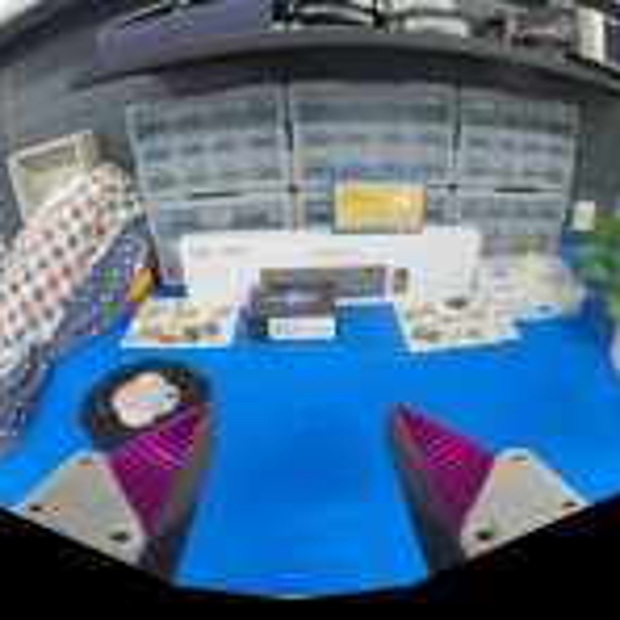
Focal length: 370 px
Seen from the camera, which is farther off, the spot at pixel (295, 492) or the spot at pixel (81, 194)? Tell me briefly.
The more distant is the spot at pixel (81, 194).
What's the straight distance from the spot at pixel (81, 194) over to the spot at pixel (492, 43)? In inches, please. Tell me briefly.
Estimated: 29.2 inches.
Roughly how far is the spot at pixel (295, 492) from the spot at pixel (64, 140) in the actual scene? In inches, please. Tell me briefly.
Best guess: 31.9 inches.
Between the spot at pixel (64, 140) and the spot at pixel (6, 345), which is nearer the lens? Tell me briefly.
The spot at pixel (6, 345) is closest.
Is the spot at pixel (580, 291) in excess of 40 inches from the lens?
no
